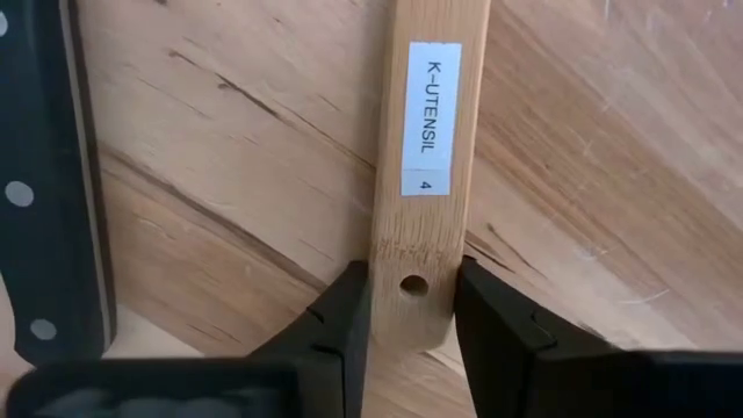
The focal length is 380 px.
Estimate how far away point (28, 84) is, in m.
0.08
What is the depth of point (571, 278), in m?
0.11
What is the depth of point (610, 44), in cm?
9.1
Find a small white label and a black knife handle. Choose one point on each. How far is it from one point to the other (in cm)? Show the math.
Small white label: at (434, 58), depth ~ 8.4 cm
Black knife handle: at (55, 262), depth ~ 9.0 cm
Gap across the image ~ 10.2 cm
Depth gap = 9.0 - 8.4 = 0.6 cm
Straight-line distance = sqrt(gap across the image**2 + depth gap**2) = sqrt(10.2**2 + 0.6**2) = 10.2 cm
